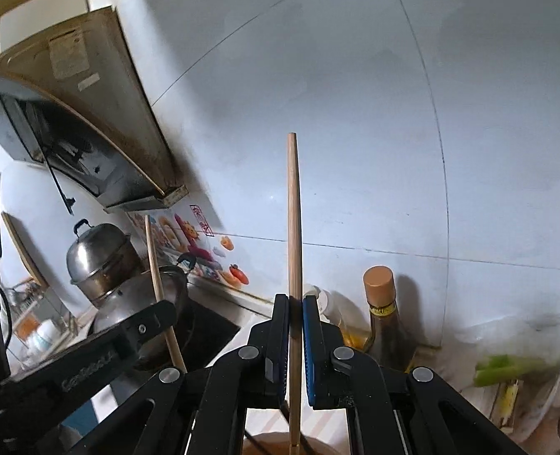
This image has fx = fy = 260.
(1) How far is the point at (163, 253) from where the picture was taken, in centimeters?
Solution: 94.9 cm
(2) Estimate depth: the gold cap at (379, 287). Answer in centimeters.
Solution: 24.1 cm
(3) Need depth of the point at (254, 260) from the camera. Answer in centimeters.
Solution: 49.8 cm
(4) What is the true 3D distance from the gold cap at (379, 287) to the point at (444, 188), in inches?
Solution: 4.6 in
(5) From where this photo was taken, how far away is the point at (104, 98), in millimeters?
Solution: 343 mm
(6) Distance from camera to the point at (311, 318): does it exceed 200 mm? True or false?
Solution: False
